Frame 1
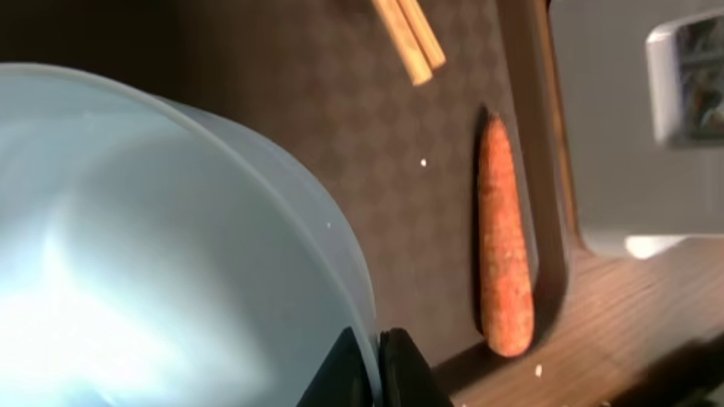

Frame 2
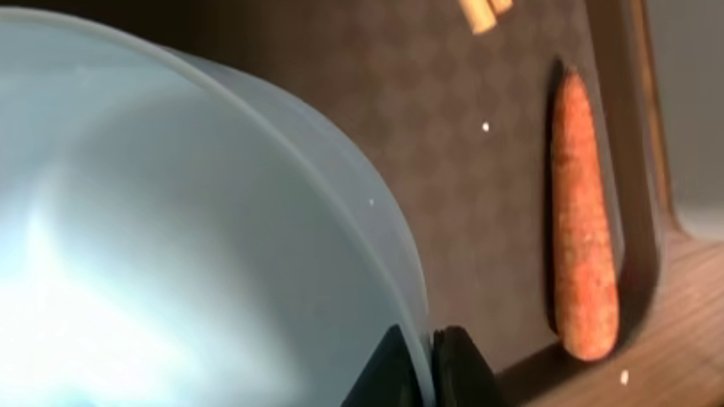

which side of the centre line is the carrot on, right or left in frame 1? right
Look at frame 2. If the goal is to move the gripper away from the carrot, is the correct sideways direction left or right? left
